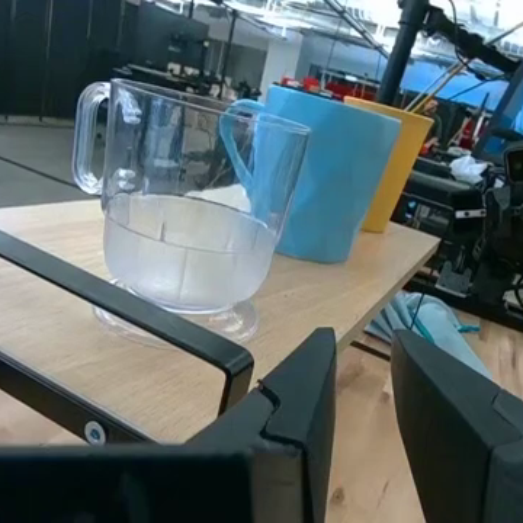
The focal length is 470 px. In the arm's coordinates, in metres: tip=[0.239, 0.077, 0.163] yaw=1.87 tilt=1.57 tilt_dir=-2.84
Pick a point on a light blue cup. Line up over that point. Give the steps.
Light blue cup: at (355, 132)
Where the gripper would land: (319, 487)
Error right in the picture ~ -0.001 m
Error up in the picture ~ 0.192 m
Picture right, in the arm's axes = (cos(yaw), sin(yaw)) = (cos(1.87), sin(1.87)) = (-0.295, 0.956)
Picture up, in the arm's axes = (-sin(yaw), cos(yaw)) = (-0.956, -0.295)
Move = error right * picture right + error up * picture up = -0.001 * (-0.295, 0.956) + 0.192 * (-0.956, -0.295) = (-0.183, -0.058) m
Target = tip + move = (0.239, 0.077) + (-0.183, -0.058) = (0.056, 0.019) m
Distance to move = sqrt((-0.183)**2 + (-0.058)**2) = 0.192 m
Lined up before moving (within 0.02 m)? 0.192 >= 0.02, so no
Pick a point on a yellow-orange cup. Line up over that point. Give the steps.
Yellow-orange cup: at (416, 124)
Where the gripper would land: (319, 487)
Error right in the picture ~ 0.066 m
Error up in the picture ~ 0.359 m
Picture right, in the arm's axes = (cos(yaw), sin(yaw)) = (cos(1.87), sin(1.87)) = (-0.295, 0.956)
Picture up, in the arm's axes = (-sin(yaw), cos(yaw)) = (-0.956, -0.295)
Move = error right * picture right + error up * picture up = 0.066 * (-0.295, 0.956) + 0.359 * (-0.956, -0.295) = (-0.363, -0.043) m
Target = tip + move = (0.239, 0.077) + (-0.363, -0.043) = (-0.124, 0.034) m
Distance to move = sqrt((-0.363)**2 + (-0.043)**2) = 0.366 m
Lined up before moving (within 0.02 m)? 0.366 >= 0.02, so no
